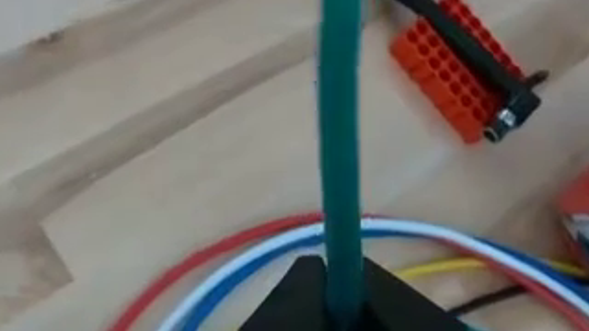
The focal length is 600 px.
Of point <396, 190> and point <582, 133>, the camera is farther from point <582, 133>.
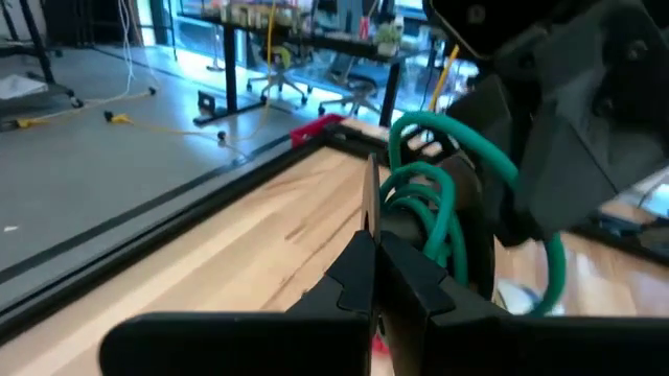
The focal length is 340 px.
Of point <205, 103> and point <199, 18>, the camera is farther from point <205, 103>.
